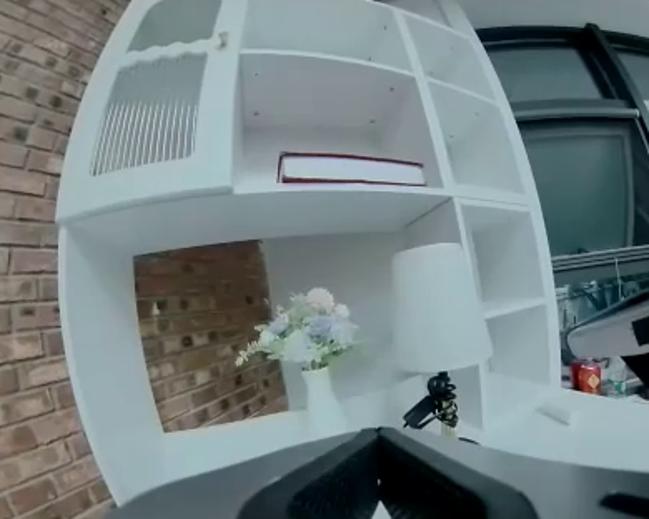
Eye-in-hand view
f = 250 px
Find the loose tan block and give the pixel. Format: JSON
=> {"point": null}
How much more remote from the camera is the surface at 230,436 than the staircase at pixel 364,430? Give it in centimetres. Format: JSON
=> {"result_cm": null}
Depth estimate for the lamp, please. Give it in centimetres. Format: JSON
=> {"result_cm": 30.1}
